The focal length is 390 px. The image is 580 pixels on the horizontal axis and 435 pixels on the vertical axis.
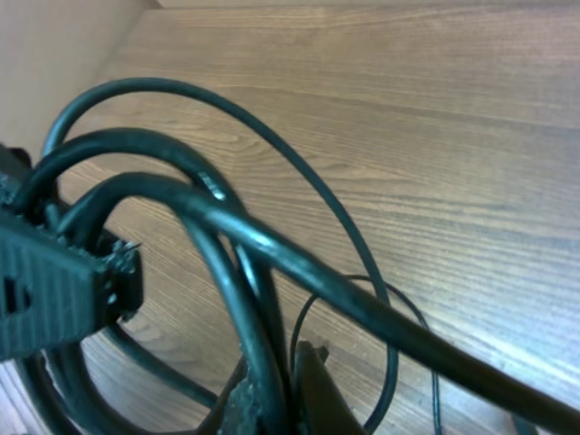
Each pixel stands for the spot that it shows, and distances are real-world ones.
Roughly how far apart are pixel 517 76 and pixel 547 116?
0.062 m

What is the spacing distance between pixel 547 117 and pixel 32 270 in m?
0.453

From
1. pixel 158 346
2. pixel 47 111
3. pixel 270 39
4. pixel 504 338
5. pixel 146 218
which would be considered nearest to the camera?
pixel 504 338

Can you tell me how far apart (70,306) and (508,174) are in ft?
1.328

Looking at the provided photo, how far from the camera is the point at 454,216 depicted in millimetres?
390

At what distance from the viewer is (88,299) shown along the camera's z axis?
80 mm

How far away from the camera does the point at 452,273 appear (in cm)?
37.0

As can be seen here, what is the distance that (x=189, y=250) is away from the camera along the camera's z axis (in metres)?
0.526

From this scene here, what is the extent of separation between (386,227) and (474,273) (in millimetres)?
97

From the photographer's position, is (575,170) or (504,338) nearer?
(504,338)

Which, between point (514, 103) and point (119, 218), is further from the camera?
point (119, 218)

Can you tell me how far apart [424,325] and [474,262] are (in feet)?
0.245

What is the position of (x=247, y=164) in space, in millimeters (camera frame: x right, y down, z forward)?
(-59, -73, 543)

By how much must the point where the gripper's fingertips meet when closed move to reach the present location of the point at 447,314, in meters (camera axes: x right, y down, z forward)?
(0.144, 0.054, 0.262)

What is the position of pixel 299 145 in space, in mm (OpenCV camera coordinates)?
(12, -95, 517)

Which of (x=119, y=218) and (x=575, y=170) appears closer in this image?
(x=575, y=170)

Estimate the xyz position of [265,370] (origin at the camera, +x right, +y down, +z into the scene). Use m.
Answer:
(-0.005, 0.028, 0.072)

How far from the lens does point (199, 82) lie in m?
0.674

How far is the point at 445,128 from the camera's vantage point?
1.424ft

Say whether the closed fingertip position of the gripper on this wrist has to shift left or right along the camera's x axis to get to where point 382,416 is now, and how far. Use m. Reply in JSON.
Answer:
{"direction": "right", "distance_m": 0.080}

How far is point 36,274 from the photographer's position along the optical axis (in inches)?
3.16

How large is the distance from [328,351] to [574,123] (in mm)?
327

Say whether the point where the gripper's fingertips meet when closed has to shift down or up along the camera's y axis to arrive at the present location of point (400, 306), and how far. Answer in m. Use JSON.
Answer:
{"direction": "down", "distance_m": 0.051}

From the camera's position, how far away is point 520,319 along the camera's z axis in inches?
13.03

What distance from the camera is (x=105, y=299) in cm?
8.3

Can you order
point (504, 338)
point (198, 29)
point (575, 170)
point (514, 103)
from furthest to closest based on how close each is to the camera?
1. point (198, 29)
2. point (514, 103)
3. point (575, 170)
4. point (504, 338)

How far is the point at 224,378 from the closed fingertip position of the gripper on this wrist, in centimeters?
36.9
